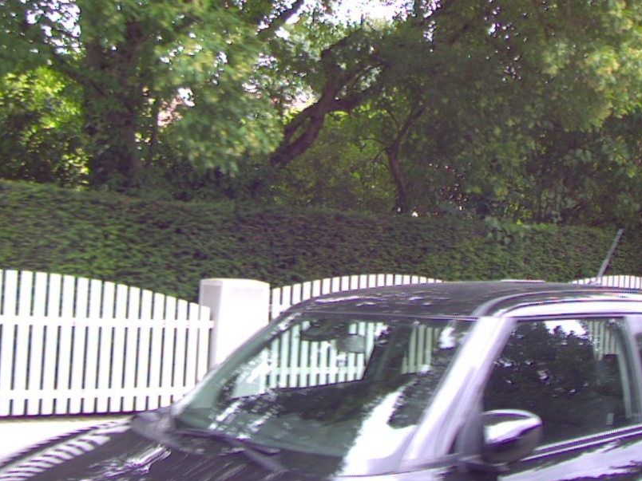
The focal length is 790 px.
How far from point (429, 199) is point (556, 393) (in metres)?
7.02

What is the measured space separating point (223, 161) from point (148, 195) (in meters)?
1.30

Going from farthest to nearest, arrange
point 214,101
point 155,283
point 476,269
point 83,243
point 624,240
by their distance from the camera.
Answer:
1. point 624,240
2. point 476,269
3. point 155,283
4. point 83,243
5. point 214,101

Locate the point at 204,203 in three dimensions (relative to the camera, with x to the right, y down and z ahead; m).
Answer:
(-1.01, -0.30, 6.66)

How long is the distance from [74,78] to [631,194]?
21.3 ft

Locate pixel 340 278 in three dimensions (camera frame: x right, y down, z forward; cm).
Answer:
(15, 32, 693)

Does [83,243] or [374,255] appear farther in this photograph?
[374,255]

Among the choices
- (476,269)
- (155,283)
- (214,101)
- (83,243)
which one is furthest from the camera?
(476,269)

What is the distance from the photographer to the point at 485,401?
4309 millimetres

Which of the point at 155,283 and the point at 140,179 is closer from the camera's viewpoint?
the point at 155,283

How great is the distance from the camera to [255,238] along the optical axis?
6766 mm

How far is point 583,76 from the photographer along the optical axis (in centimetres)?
599

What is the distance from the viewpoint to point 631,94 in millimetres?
6757

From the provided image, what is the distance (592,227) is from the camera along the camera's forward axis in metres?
9.66

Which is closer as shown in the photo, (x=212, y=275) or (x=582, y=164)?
(x=212, y=275)

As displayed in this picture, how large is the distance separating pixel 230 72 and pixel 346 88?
3659 millimetres

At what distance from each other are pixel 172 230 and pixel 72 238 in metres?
0.91

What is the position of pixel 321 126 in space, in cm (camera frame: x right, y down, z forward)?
(-3, -146, 1065)

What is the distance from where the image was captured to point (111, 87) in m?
7.56

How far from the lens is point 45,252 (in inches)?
221

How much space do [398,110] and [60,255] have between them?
5639 millimetres

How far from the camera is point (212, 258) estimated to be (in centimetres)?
655

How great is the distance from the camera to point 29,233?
554 cm
